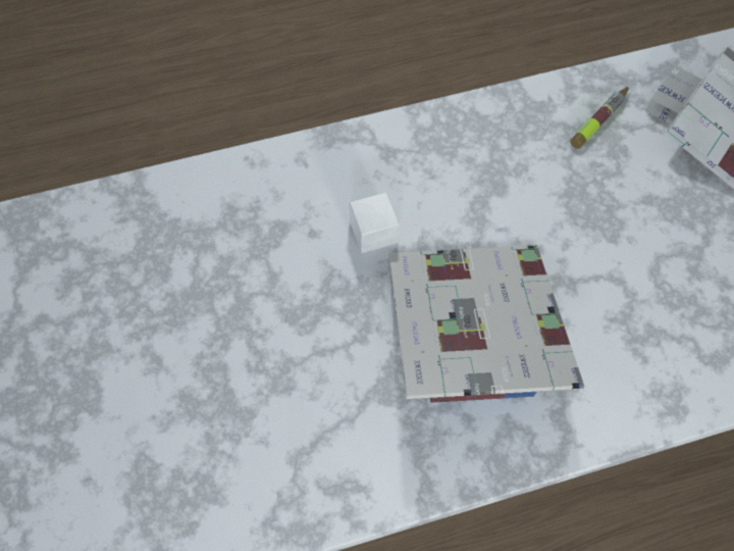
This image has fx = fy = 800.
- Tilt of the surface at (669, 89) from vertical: 90°
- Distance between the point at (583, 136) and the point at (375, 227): 30.7 centimeters
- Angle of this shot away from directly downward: 26°
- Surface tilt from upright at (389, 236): 0°
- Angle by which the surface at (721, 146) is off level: 16°
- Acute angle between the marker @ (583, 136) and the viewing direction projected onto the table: 41°
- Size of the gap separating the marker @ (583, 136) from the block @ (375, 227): 25.8 centimeters
